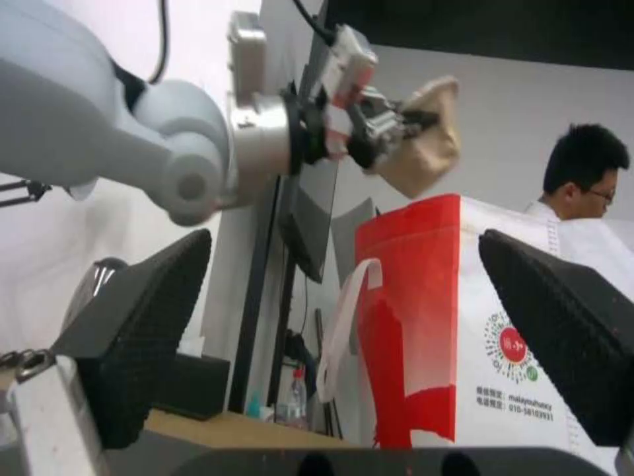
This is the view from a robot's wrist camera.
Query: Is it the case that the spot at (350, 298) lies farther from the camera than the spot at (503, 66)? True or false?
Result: false
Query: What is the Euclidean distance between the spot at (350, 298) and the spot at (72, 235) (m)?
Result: 1.03 meters
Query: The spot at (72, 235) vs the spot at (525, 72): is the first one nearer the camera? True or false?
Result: true
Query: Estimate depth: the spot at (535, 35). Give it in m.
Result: 2.81 meters
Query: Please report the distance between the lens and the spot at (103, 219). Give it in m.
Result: 0.99 meters
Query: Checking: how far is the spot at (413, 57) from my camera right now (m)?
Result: 3.04 meters
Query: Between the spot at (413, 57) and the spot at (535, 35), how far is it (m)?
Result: 1.05 meters
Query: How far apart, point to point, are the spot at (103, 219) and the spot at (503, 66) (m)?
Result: 3.26 meters
